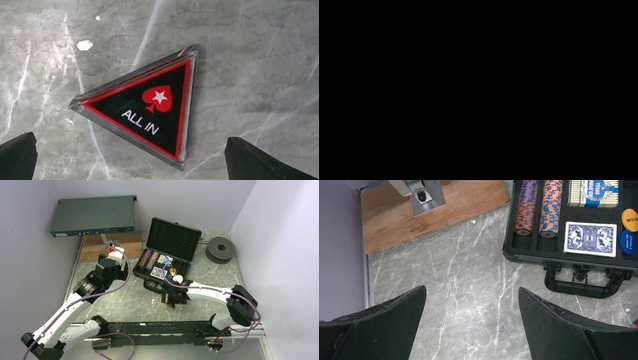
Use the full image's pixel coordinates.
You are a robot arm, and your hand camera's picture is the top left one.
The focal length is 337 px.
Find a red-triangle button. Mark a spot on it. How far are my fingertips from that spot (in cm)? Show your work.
Where the fingertips would meet: pixel (129, 142), depth ≈ 14.9 cm
Red-triangle button: pixel (146, 109), depth ≈ 16.8 cm
Forward = object depth − fingertip depth = 16.8 − 14.9 = 1.9 cm
Right of the fingertips ≈ 0.8 cm
Down from the fingertips ≈ -1.4 cm
Total distance = √(forward² + right² + down²) = √(1.9² + 0.8² + (-1.4)²) = 2.5 cm
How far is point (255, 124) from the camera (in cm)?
17.1
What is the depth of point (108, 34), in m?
0.16
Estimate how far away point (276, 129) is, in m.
0.17
